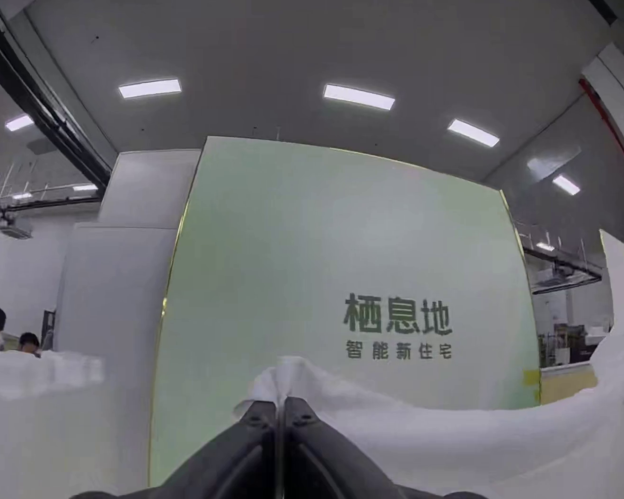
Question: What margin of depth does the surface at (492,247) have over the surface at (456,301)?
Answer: Approximately 127 mm.

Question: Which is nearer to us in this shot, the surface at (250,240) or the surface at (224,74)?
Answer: The surface at (250,240).

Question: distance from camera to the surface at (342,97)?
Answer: Approximately 4156 mm.

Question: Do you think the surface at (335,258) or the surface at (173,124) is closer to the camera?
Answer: The surface at (335,258).

